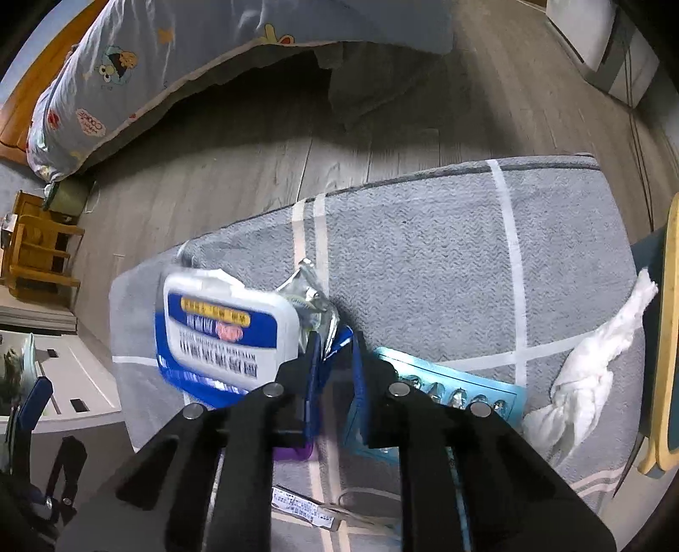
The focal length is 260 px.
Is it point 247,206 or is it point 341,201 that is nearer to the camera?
point 341,201

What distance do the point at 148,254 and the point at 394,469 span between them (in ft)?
2.326

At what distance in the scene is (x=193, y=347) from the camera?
0.457ft

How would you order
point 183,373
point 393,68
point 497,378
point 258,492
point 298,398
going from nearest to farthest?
point 258,492 → point 298,398 → point 497,378 → point 183,373 → point 393,68

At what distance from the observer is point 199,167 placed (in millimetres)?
544

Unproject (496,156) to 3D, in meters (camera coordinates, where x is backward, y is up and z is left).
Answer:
(-0.345, 0.206, -0.272)

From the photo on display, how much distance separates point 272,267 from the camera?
0.554 feet

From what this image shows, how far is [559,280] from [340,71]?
1.428ft

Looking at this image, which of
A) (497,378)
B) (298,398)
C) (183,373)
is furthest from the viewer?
(183,373)

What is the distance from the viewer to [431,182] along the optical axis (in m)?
0.143

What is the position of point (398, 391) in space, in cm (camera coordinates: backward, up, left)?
(-7.9, -3.8, -2.1)

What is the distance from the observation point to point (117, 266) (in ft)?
2.045

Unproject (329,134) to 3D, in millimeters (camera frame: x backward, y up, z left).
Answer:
(-444, 272, 12)

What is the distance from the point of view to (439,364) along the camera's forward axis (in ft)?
0.428

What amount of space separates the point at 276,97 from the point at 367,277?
1.912 feet

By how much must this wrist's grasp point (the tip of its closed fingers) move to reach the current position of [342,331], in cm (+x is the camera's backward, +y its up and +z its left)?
(-0.4, 0.9, -0.2)

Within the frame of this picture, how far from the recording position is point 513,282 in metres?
0.122

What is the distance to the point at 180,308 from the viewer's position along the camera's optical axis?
138 millimetres

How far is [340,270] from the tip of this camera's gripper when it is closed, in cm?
4.8

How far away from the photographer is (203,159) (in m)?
0.544

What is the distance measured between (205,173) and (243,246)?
1.592 ft

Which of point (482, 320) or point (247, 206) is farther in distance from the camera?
point (247, 206)

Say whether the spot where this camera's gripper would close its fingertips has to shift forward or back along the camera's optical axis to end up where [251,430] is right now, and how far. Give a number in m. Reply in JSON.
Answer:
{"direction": "back", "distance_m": 0.069}

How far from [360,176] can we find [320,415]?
1.218 feet

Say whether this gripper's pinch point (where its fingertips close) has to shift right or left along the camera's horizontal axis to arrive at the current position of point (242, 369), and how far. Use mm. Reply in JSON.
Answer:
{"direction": "left", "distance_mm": 53}

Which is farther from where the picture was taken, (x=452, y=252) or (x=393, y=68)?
(x=393, y=68)
